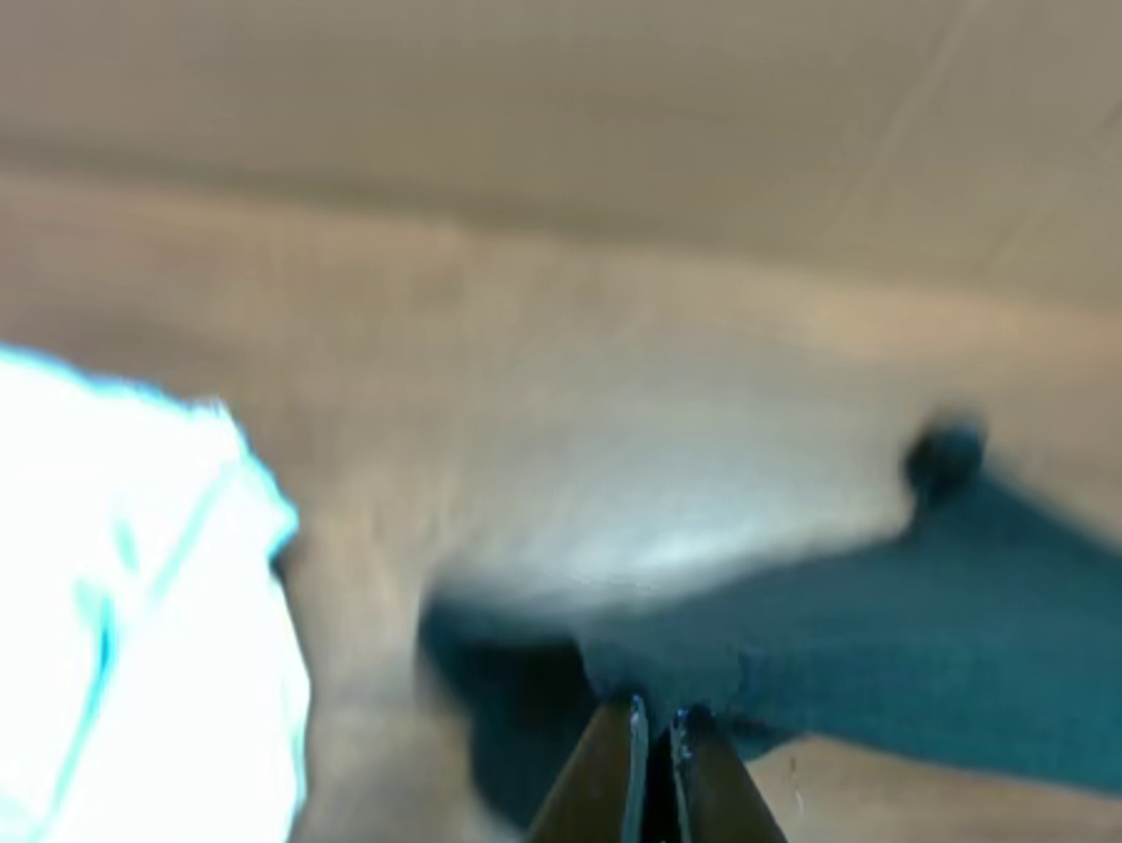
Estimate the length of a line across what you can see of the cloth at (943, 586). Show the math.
Real size ≈ 24.3 cm
Edge pixels: (936, 761), (950, 430)
Apparent size = √((950 − 936)² + (761 − 430)²) = 331 px
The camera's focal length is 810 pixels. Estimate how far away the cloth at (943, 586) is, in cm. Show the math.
Distance from the camera = focal length × real size ÷ apparent size = 810 × 24.3 ÷ 331 = 59.5 cm
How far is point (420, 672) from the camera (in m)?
0.504
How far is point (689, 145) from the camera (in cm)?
56.5
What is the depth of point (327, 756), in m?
0.476
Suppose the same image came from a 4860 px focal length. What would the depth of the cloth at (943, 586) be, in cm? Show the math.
Distance from the camera = focal length × real size ÷ apparent size = 4860 × 24.3 ÷ 331 = 356.8 cm
